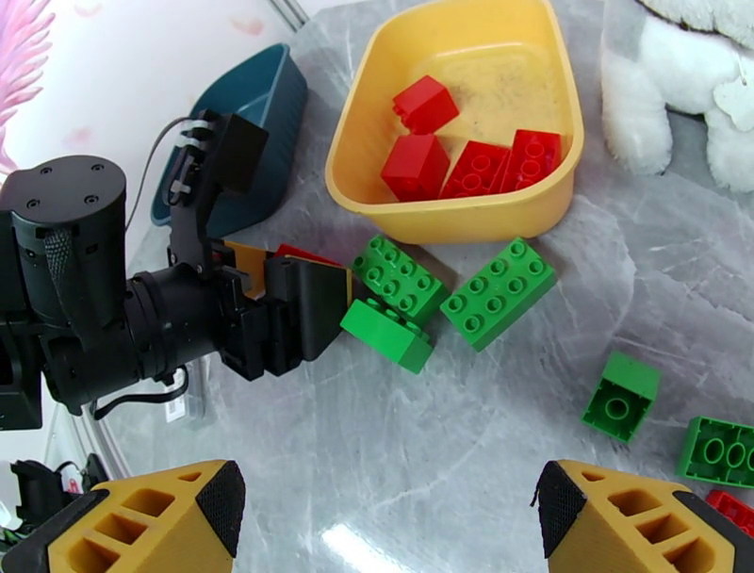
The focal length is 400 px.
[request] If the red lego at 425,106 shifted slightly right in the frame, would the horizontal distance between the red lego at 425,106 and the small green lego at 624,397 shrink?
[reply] yes
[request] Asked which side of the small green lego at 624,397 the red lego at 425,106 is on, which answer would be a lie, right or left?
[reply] right
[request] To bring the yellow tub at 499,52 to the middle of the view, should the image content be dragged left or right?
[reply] left
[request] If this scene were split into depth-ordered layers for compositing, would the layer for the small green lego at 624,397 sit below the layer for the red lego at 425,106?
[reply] no
